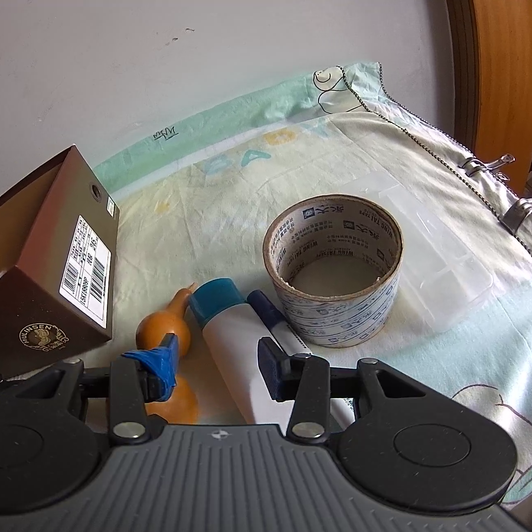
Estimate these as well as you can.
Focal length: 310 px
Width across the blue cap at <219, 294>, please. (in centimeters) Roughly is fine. I'd put it at 4 centimeters.
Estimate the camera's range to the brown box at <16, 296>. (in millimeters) About 186 millimeters.
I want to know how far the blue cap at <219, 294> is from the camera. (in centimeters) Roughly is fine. 22 centimeters.
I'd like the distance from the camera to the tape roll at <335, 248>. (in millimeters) Depth: 224 millimeters.
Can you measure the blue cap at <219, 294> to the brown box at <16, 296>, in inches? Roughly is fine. Roughly 6 inches in a straight line.
